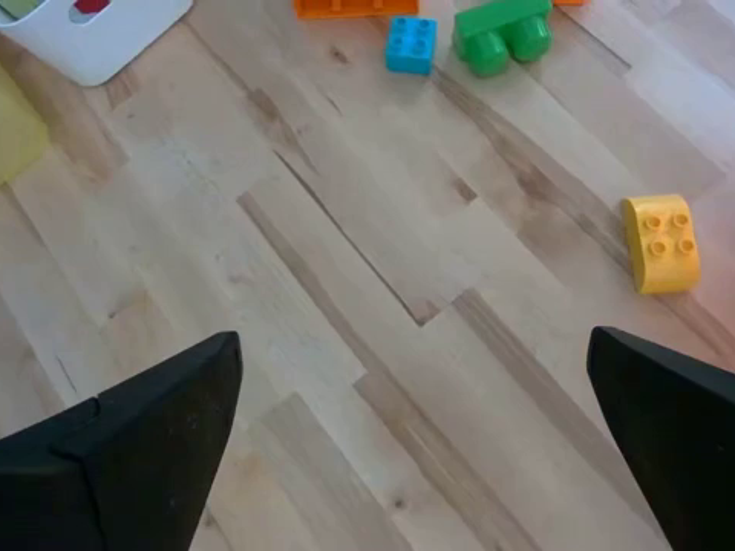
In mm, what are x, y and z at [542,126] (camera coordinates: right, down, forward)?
(122, -104, 341)

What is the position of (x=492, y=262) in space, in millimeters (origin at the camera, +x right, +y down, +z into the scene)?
(82, -9, 325)

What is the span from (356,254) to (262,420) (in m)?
0.124

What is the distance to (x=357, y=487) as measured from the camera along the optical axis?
0.306 meters

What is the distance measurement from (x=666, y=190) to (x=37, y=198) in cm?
45.3

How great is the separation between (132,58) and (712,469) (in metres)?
0.453

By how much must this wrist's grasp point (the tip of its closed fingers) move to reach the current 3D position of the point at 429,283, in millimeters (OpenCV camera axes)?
(28, -12, 219)

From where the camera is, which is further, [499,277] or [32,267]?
[32,267]

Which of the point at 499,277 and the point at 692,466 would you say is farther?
the point at 499,277

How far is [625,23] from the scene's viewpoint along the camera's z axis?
13.73 inches

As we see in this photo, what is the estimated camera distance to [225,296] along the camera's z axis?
1.133 ft

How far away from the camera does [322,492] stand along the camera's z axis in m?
0.309

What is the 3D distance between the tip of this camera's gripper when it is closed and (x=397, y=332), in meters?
0.216

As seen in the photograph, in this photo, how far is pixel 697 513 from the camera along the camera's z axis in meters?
0.076

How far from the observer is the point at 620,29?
34.9 centimetres

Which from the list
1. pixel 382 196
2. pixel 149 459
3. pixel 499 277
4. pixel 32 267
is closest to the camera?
pixel 149 459

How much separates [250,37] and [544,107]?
231mm

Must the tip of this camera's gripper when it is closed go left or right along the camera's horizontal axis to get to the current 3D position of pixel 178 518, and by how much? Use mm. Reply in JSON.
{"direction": "left", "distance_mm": 44}

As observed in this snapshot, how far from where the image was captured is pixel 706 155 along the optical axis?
32.1cm

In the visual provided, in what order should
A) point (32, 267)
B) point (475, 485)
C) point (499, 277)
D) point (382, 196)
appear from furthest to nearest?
point (32, 267), point (382, 196), point (499, 277), point (475, 485)

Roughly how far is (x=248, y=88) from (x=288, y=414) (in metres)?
0.242

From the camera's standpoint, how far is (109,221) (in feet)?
1.215

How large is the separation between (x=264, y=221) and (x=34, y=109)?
0.711ft

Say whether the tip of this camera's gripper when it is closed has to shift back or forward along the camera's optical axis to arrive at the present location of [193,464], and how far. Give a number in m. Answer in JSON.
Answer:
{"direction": "back", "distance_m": 0.024}

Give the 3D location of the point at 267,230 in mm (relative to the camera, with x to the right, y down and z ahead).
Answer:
(-70, -32, 352)

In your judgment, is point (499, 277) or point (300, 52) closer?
point (499, 277)

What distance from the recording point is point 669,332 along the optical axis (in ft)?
0.987
